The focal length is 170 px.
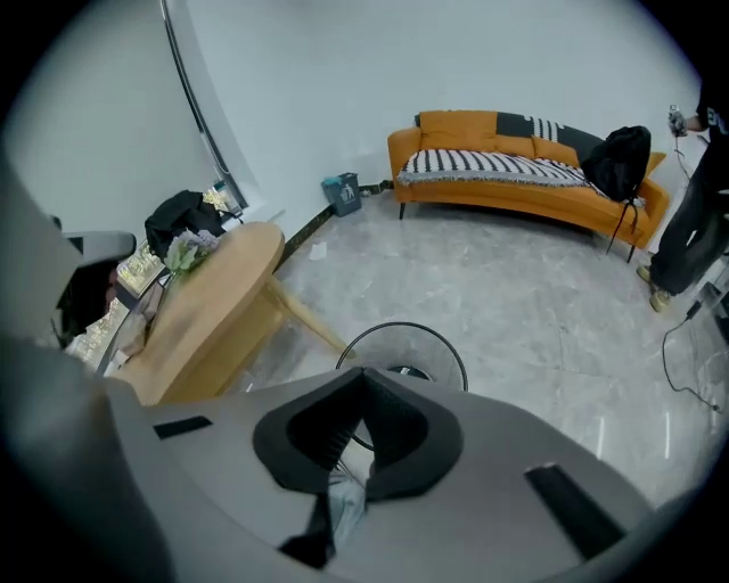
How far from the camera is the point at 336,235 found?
3.835ft

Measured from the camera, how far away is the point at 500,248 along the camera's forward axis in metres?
0.752

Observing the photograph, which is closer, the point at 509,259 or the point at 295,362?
the point at 295,362

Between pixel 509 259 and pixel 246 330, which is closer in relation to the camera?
pixel 246 330

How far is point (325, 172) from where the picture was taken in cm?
122.0

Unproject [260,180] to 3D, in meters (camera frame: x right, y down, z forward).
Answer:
(-0.610, -0.615, 0.794)

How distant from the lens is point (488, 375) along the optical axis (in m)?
0.433

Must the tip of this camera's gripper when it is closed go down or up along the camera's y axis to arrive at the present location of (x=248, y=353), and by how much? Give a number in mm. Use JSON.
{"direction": "down", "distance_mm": 74}

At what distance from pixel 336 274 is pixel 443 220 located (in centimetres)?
76.1

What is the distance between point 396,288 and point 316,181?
1.066 metres

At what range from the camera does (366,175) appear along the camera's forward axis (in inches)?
58.31

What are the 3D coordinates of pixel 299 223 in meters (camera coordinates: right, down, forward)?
(-0.487, -0.460, 1.140)

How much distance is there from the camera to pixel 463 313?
1.938 feet

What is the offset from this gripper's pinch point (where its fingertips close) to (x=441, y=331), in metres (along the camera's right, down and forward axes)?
(0.268, 0.102, 0.460)

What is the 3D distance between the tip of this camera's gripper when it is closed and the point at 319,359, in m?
0.586

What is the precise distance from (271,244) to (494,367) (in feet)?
2.254

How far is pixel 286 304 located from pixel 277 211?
2.970ft

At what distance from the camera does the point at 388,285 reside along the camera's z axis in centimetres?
76.0

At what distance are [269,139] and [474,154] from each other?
1195 mm

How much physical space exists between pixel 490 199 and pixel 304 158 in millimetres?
1212

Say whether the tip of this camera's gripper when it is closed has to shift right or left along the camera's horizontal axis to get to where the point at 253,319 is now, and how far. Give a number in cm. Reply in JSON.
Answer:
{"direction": "left", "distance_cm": 20.2}

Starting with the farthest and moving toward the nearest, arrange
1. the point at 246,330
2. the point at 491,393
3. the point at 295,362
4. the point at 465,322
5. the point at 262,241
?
the point at 295,362 → the point at 465,322 → the point at 491,393 → the point at 262,241 → the point at 246,330

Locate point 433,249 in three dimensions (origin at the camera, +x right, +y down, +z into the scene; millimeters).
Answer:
(345, -199, 851)

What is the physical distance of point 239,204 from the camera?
2.999 feet

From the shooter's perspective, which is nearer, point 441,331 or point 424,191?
point 441,331

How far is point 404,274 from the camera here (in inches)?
30.80

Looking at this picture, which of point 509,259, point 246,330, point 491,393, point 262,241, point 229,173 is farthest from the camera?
point 229,173
